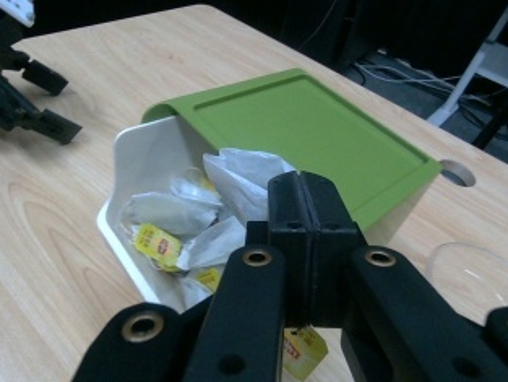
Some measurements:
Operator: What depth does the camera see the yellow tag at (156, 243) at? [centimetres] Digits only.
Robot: 25.0
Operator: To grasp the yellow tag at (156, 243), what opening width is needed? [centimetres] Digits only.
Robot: 3.2
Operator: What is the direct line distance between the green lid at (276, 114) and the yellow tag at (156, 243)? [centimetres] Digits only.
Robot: 12.3
